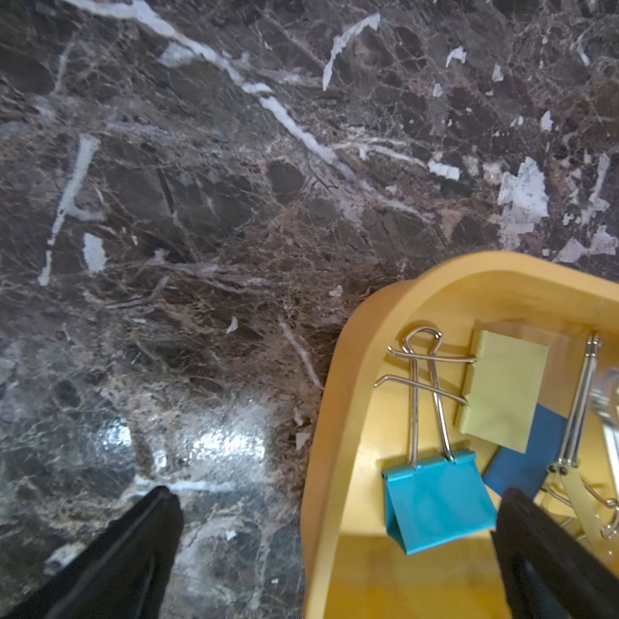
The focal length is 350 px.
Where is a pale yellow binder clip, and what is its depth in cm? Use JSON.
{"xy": [502, 389], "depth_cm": 17.1}
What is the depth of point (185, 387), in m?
0.146
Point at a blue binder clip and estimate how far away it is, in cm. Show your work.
Location: (528, 453)
Edge pixels: (508, 487), (553, 411)
Size in the image = sqrt((553 - 508)^2 + (487 - 411)^2) = 88 px
Physical size: about 4.5 cm
Distance from the camera = focal length * physical size / size in the image = 350 * 4.5 / 88 = 17.9 cm
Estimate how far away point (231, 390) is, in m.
0.152
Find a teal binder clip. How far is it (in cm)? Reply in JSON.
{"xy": [441, 501], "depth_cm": 16.5}
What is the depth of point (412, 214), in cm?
16.9
